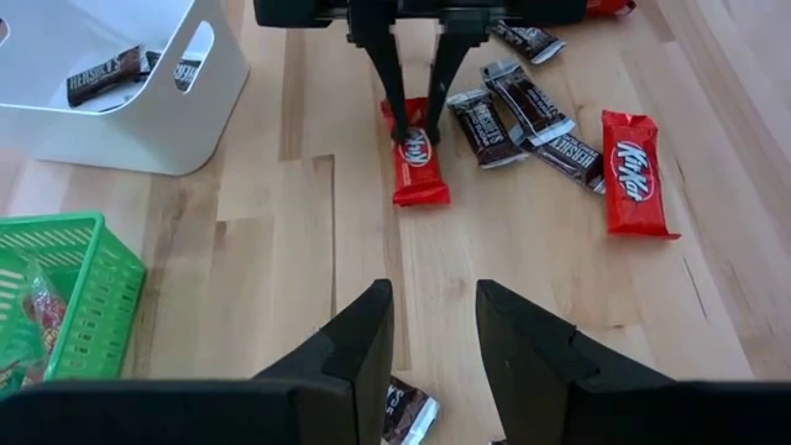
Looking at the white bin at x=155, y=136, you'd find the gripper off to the right in this shot.
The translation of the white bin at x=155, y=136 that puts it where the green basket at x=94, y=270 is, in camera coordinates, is 0.012 metres to the left, 0.083 metres down and 0.037 metres back.
